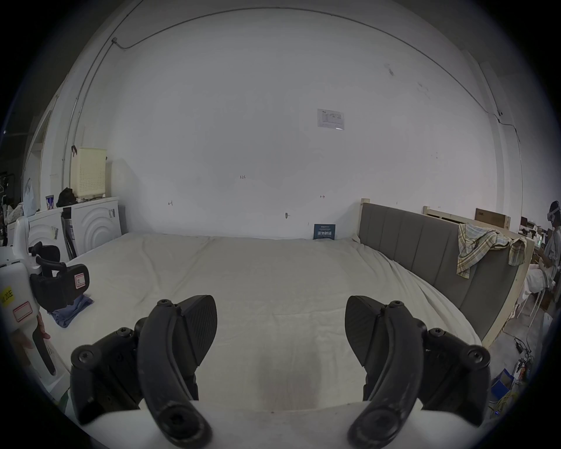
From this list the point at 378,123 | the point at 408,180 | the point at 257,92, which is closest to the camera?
the point at 257,92

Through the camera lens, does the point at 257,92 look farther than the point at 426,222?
Yes

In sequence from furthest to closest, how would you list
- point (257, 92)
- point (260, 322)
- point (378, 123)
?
point (378, 123), point (257, 92), point (260, 322)

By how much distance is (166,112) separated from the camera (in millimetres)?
1019

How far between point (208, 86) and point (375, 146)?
150.9 centimetres

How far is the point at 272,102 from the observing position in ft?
3.500

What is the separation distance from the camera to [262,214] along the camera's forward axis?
1251mm

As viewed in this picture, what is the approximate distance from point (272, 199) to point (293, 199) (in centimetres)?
16.3

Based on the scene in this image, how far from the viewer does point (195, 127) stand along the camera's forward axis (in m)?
1.080

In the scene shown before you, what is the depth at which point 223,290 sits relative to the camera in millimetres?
562

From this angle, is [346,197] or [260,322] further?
[346,197]

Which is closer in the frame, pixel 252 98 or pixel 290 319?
pixel 290 319

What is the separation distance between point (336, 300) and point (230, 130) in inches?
50.46

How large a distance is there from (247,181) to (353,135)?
3.055 ft

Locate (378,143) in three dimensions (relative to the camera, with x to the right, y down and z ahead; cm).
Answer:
(84.3, -70.1, 115.8)

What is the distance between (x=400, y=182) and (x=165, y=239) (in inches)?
79.23

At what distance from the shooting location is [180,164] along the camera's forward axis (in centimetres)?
113.9

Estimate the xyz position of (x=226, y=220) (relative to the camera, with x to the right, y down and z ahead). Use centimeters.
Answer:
(-41.7, -3.6, 124.8)

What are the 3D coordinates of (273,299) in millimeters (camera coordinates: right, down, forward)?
(-25, 257, 534)

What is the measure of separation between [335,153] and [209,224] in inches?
45.12

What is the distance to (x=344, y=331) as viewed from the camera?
0.383 metres

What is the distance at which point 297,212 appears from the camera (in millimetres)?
1259

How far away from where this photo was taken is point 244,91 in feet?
3.388
